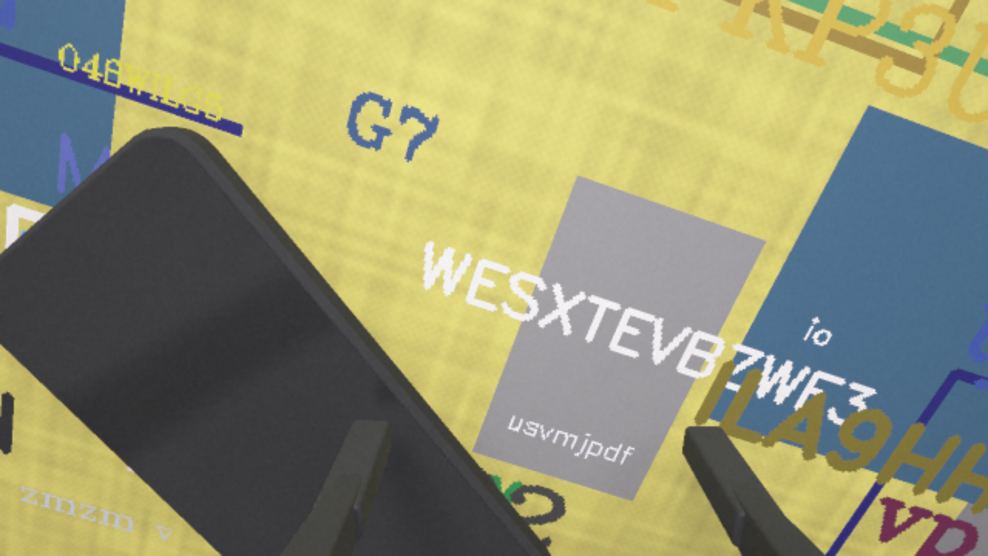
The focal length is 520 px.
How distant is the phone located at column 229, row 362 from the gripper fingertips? 7.2 cm
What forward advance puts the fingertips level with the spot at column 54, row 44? 1.8 cm
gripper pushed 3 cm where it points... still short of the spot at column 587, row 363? No
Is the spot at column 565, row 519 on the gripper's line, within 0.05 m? Yes
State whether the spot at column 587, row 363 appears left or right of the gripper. Right
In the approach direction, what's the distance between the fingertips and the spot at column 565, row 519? 1.6 cm
